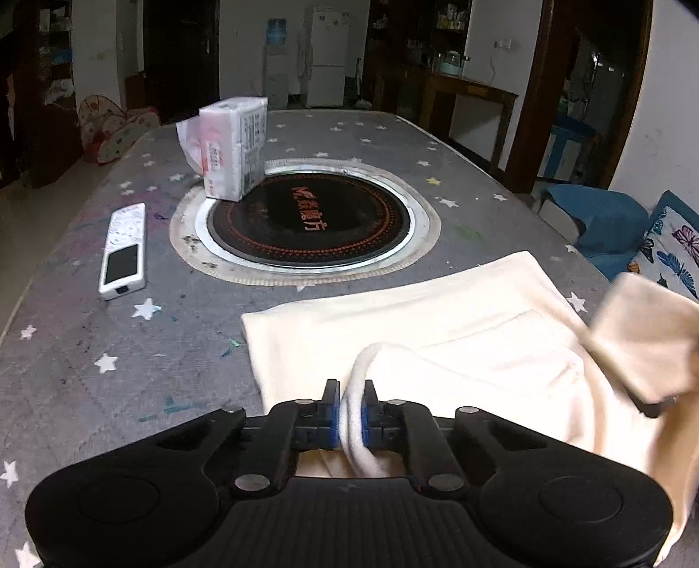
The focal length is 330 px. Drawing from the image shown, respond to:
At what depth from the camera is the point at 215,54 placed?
3.311m

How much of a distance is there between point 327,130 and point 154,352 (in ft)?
1.946

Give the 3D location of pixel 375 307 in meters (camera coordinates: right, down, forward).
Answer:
(0.020, 0.018, 0.246)

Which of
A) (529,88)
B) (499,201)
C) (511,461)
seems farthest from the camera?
(529,88)

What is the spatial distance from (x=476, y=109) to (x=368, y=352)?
9.242 ft

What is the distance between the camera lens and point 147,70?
3012 millimetres

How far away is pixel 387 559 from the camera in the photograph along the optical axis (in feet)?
0.123

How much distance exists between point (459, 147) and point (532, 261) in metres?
2.800

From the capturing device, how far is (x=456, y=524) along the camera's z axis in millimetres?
44

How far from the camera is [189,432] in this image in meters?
0.075

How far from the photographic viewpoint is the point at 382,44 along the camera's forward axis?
357.9 cm

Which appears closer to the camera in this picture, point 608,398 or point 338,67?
point 608,398

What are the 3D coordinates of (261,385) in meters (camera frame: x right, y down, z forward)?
(-0.053, 0.060, 0.187)

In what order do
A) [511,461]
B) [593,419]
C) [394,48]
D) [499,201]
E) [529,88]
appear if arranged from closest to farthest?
[511,461], [593,419], [499,201], [529,88], [394,48]

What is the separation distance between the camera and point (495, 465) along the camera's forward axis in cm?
5.9

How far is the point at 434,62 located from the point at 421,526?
2824 mm

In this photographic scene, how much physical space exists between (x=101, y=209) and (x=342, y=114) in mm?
652

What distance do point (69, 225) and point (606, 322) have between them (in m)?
0.625

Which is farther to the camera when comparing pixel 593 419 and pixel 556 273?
pixel 556 273

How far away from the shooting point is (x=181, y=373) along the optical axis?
196 mm

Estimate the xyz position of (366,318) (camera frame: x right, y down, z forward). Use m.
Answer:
(0.012, 0.025, 0.236)

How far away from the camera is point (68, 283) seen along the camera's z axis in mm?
250

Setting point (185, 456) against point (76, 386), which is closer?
point (185, 456)
